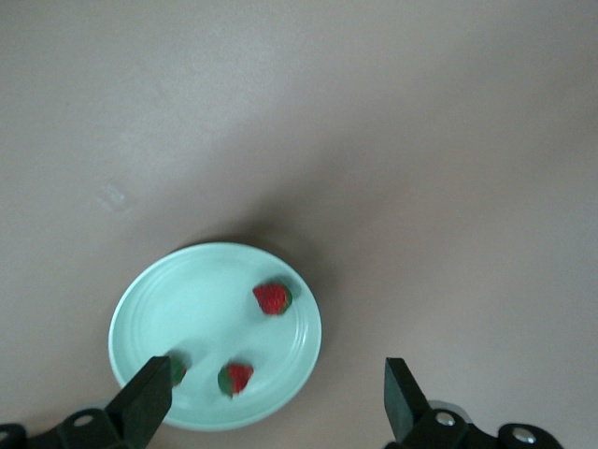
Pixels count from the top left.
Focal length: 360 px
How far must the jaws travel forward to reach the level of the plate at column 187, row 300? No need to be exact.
18 centimeters

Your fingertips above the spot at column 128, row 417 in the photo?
Yes

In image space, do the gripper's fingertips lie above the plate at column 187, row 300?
No

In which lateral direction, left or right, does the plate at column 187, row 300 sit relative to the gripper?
Left

